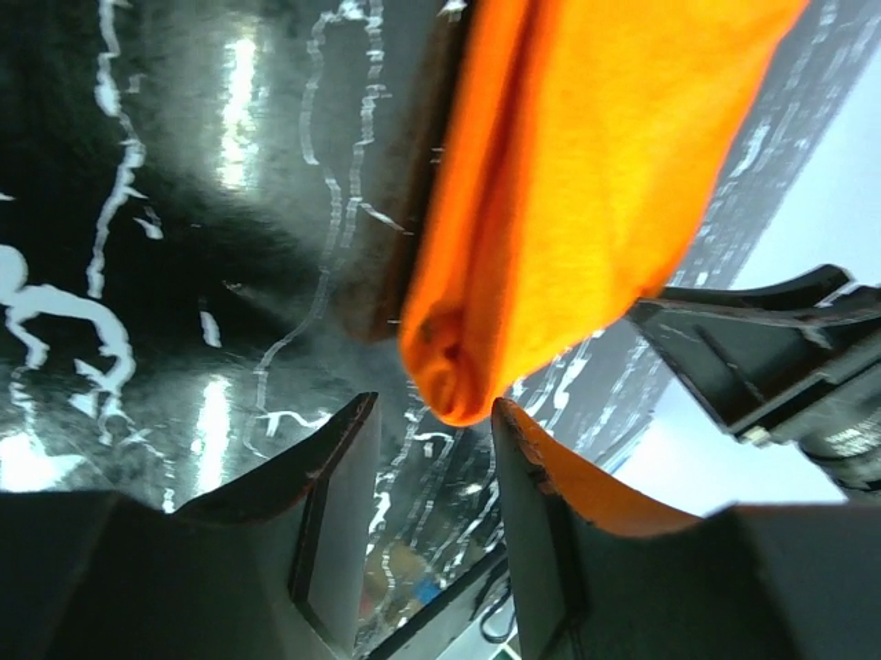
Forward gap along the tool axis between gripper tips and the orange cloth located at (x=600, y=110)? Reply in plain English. Projected onto the approach axis, the distance from the fingertips to the orange cloth located at (x=600, y=110) comes to 6.7 centimetres.
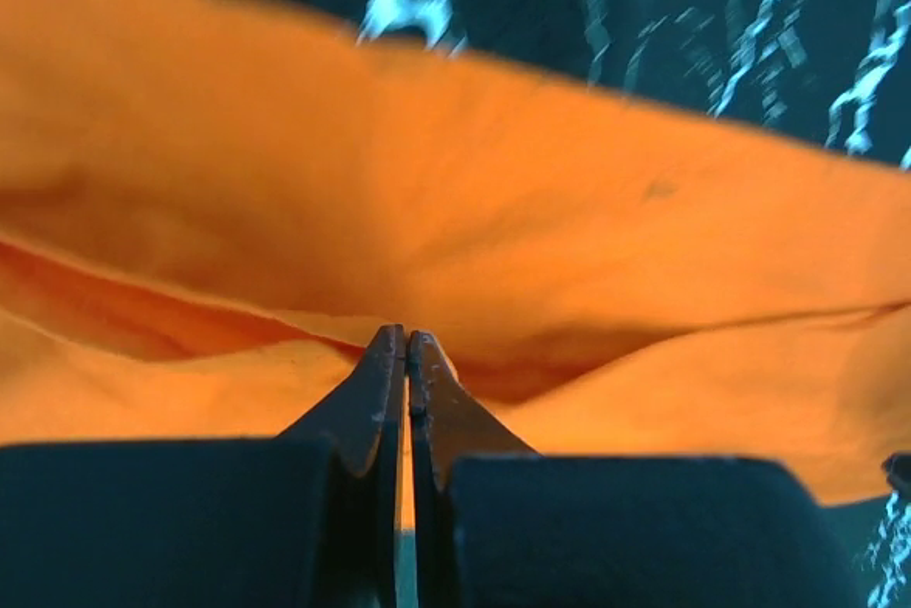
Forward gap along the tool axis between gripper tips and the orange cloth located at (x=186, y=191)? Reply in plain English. Projected onto the approach axis, the distance from the fingertips to the orange cloth located at (x=186, y=191) comes to 7.1 centimetres.
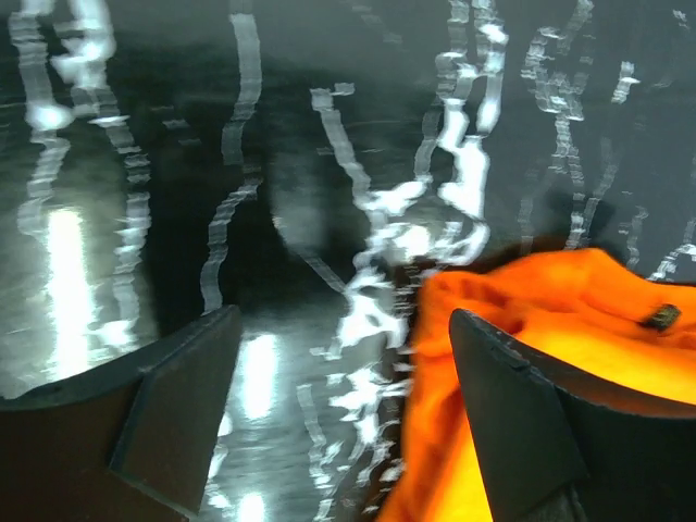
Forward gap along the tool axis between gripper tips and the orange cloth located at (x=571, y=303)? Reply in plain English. Projected onto the approach axis, the distance from the fingertips to the orange cloth located at (x=571, y=303) comes to 2.1 centimetres.
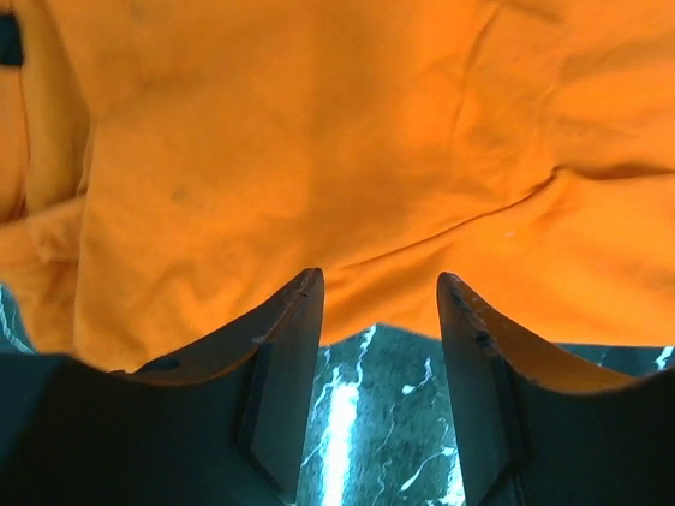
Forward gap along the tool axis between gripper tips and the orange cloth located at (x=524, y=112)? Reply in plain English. Projected onto the approach axis, the distance from the fingertips to the orange cloth located at (x=524, y=112) comes to 8.1 centimetres.
